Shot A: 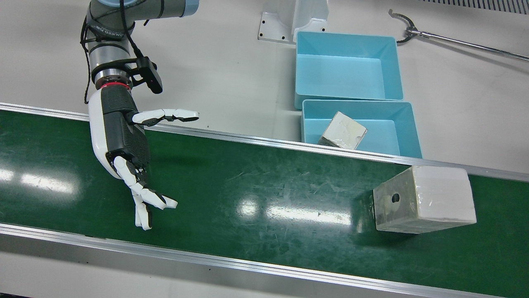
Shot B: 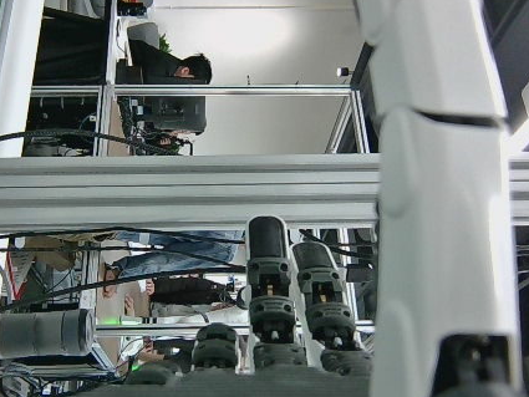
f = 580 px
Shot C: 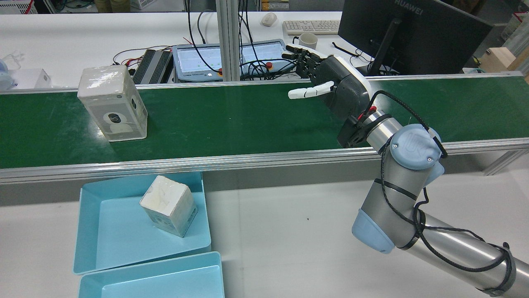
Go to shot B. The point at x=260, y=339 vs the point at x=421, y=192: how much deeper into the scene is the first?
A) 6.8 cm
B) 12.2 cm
B)

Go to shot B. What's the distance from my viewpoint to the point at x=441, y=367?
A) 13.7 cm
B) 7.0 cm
B)

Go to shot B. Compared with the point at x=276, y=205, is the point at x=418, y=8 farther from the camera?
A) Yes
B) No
B)

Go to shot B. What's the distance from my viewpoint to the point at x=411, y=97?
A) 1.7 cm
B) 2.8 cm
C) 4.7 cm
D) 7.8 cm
D)

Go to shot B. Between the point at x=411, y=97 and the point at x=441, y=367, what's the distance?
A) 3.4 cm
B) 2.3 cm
A)

